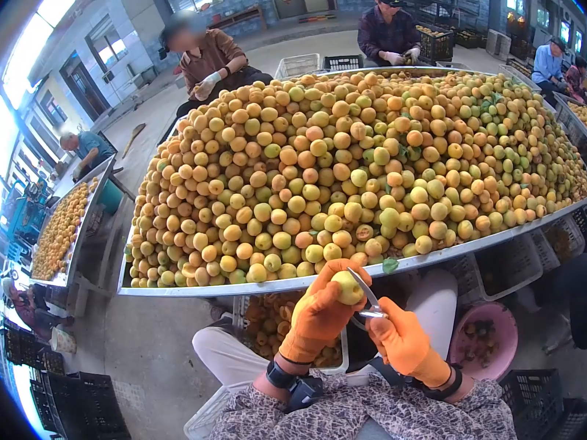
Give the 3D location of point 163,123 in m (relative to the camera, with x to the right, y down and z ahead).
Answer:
(-1.501, -1.085, 2.075)

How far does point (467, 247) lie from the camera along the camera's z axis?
1.356 feet

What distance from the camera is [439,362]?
20.3cm

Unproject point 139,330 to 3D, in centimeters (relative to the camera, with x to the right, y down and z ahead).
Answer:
(-86.9, 61.0, 92.2)

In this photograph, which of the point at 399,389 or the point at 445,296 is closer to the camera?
the point at 399,389

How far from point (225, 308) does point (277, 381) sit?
68.6 centimetres

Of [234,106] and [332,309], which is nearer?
[332,309]

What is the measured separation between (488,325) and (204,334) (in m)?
1.011

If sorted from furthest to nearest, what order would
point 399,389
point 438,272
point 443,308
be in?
point 438,272, point 443,308, point 399,389

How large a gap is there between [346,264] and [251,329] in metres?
0.537

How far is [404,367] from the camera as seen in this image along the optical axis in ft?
0.666

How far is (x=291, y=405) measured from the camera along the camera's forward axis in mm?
268

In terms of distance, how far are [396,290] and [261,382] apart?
59.7cm

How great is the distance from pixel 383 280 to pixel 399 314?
56.4cm

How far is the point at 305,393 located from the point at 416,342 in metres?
0.171

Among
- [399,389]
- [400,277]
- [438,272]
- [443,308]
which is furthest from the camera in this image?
[400,277]

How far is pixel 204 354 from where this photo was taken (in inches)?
17.84

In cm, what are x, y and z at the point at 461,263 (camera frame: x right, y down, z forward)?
(60.4, 15.9, 63.5)

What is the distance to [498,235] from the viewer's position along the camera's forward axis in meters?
0.386

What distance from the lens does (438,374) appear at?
0.631 feet

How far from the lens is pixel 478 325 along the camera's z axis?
59.3cm

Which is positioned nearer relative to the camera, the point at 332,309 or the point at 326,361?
the point at 332,309

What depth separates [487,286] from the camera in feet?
2.166
